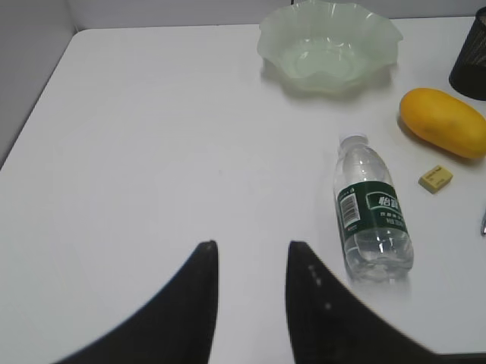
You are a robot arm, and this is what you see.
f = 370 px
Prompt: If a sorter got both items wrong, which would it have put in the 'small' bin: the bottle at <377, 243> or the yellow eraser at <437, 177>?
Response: the bottle

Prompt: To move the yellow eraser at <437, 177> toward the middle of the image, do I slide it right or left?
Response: left

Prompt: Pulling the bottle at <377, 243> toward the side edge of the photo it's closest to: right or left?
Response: right

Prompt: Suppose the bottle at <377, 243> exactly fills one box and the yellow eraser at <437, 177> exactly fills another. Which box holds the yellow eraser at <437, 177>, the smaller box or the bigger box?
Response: the smaller box

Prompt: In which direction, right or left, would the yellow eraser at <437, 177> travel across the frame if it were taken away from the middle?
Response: right

